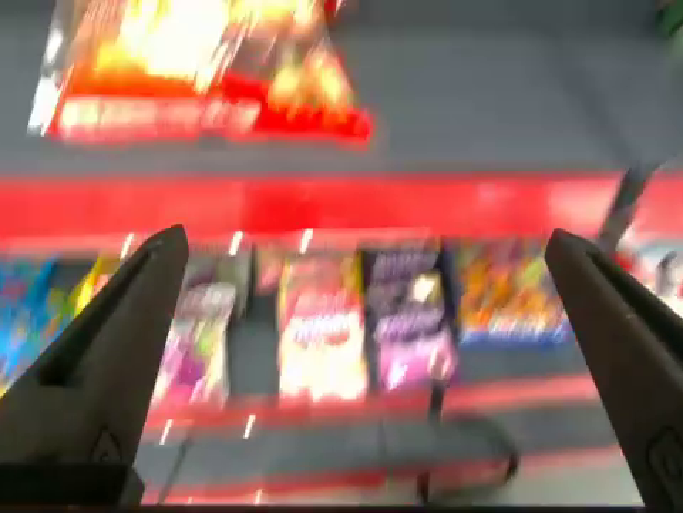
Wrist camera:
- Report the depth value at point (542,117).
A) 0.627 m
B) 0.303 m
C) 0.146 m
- B)
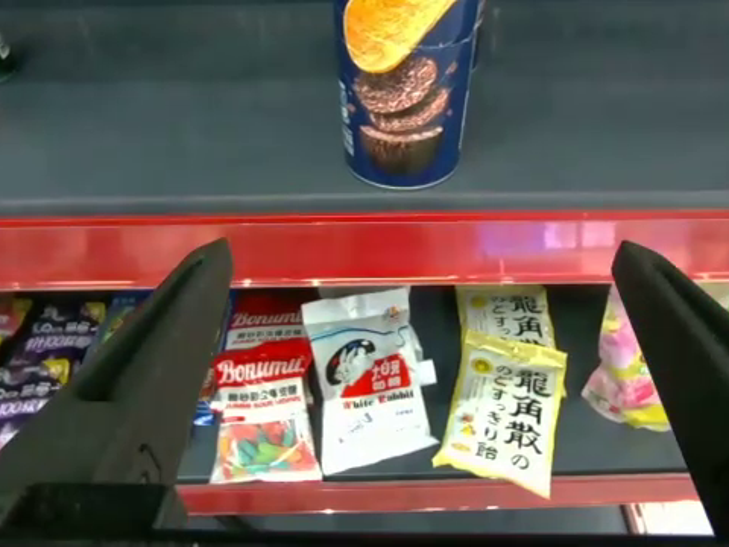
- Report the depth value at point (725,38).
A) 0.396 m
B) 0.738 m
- A)
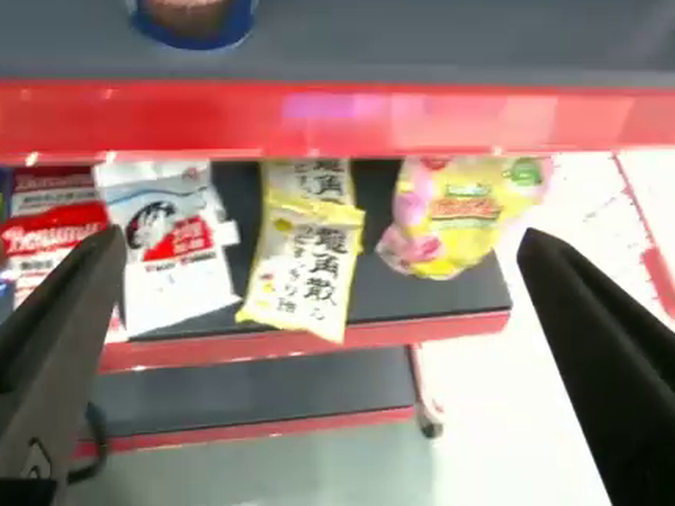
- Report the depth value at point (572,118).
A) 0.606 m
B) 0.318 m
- B)
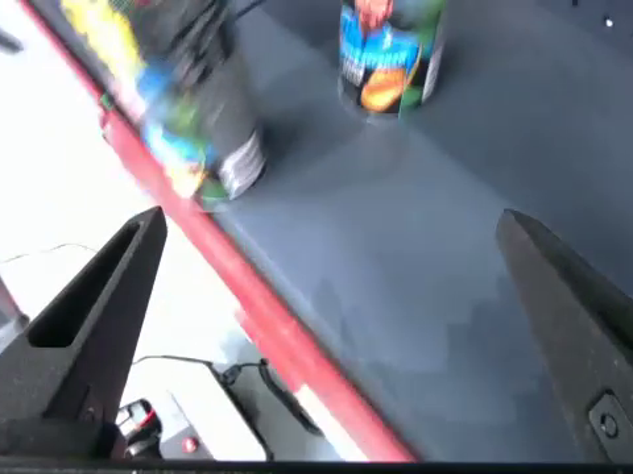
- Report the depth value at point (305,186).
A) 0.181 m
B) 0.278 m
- B)
